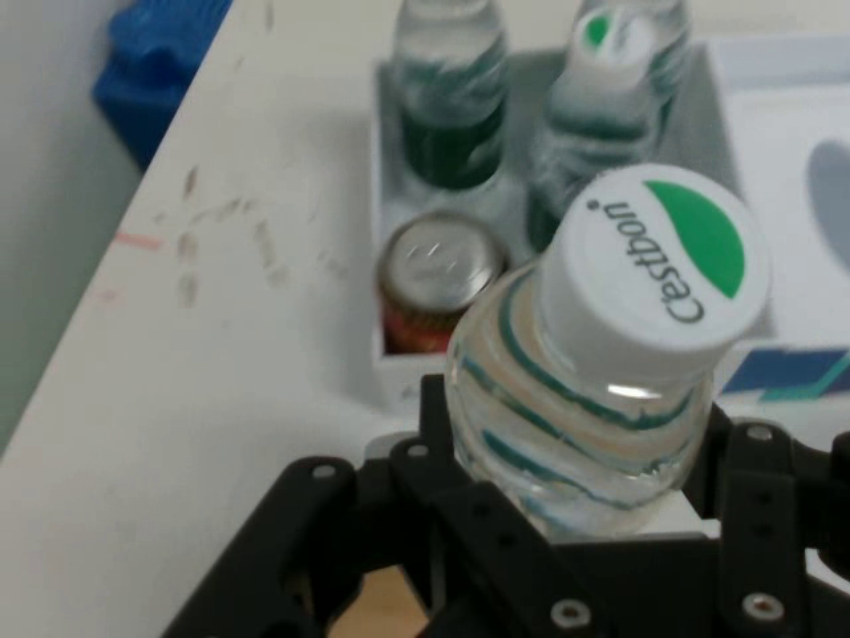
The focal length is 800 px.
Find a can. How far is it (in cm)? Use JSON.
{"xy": [433, 285], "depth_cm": 35.6}
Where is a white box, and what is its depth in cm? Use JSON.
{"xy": [399, 372], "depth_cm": 38.8}
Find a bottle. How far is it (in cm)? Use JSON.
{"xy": [585, 411], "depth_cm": 14.6}
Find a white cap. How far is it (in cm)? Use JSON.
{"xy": [660, 277], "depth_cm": 13.0}
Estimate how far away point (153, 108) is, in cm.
67.3
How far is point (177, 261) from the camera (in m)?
0.50
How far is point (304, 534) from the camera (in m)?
0.12
